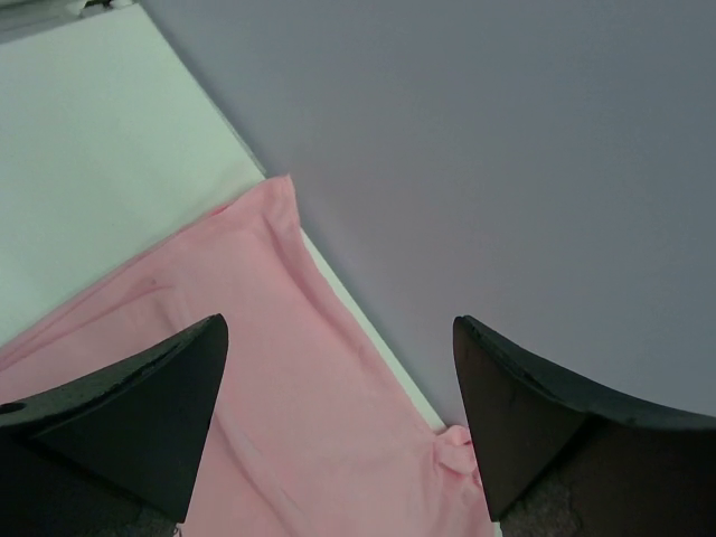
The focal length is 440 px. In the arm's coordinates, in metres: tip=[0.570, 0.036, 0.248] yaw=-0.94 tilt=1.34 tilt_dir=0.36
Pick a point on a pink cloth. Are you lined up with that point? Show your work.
Pink cloth: pixel (321, 450)
Spot straight below the gripper: (100, 370)
Error right in the image: about 0.205 m
Error up in the image: about -0.055 m
Image right, in the arm's axes = (cos(yaw), sin(yaw)) = (cos(-0.94), sin(-0.94)) = (0.590, -0.808)
Image up, in the arm's axes = (-sin(yaw), cos(yaw)) = (0.808, 0.590)
Move = error right * image right + error up * image up = 0.205 * (0.590, -0.808) + (-0.055) * (0.808, 0.590) = (0.077, -0.198) m
New position = tip + move = (0.570, 0.036) + (0.077, -0.198) = (0.647, -0.162) m
Distance to move = sqrt(0.077^2 + (-0.198)^2) = 0.212 m
Lined up (within 0.02 m)? 0.212 >= 0.02, so no
